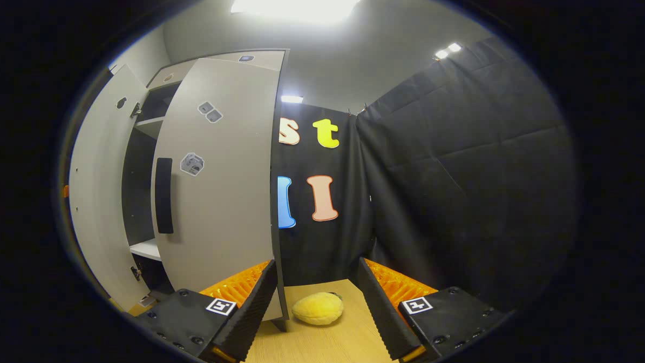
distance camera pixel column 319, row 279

92.0 cm.

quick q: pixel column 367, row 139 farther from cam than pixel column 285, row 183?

Yes.

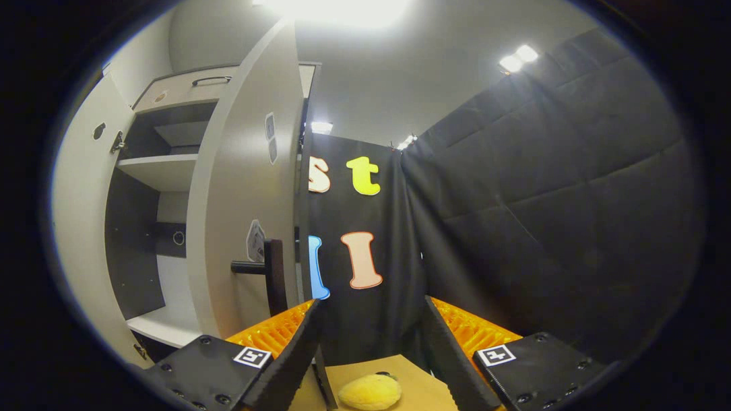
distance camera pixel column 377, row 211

107.7 cm.

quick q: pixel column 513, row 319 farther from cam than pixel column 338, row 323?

No.

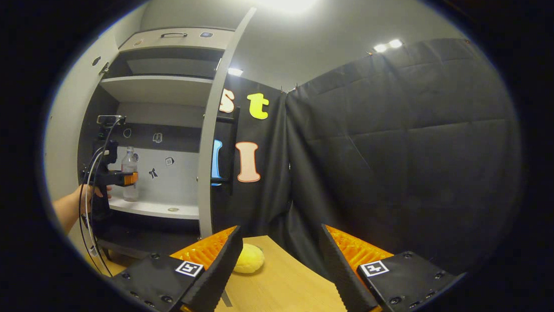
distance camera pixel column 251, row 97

114.1 cm.

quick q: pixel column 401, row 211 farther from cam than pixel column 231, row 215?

No.

